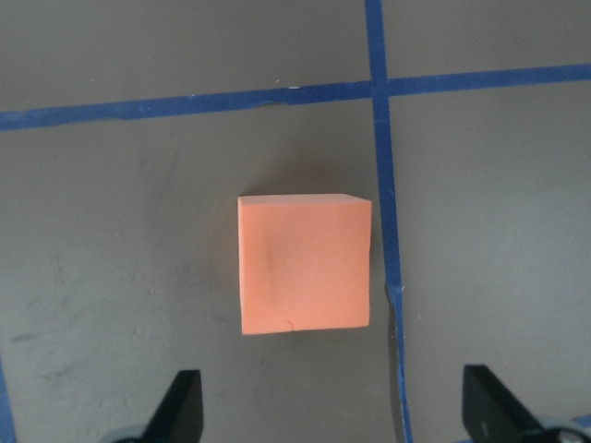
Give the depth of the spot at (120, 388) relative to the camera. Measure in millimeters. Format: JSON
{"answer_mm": 253}
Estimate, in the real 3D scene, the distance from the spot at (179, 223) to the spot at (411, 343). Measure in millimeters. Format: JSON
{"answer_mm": 162}
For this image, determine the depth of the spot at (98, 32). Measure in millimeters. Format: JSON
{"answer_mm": 225}
